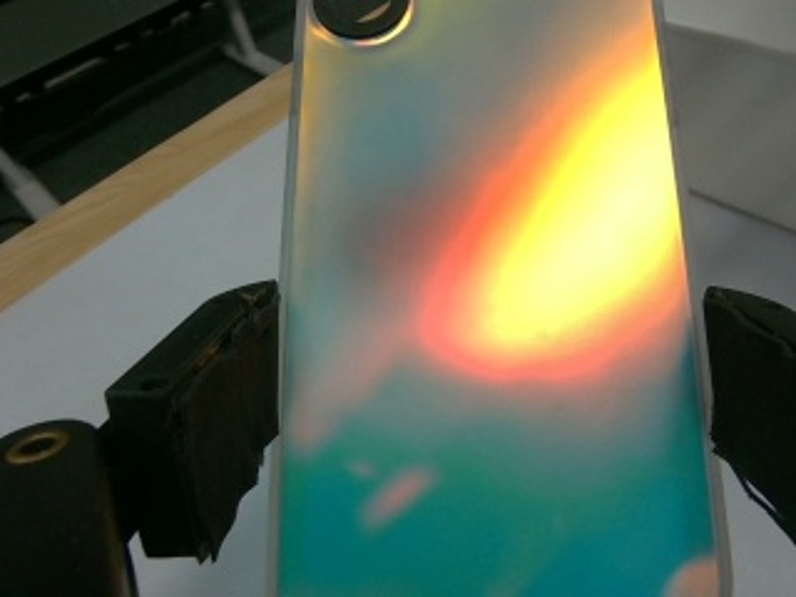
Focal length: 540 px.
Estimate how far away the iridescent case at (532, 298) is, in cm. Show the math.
Real size ≈ 6.6 cm
Edges: (287, 298), (687, 298)
Size in pixels = 687 − 287 = 400 px
Distance from the camera = focal length × real size / size in pixels = 540 × 6.6 / 400 = 8.9 cm
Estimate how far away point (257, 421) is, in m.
0.082
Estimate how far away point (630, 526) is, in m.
0.083
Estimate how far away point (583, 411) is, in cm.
8.6
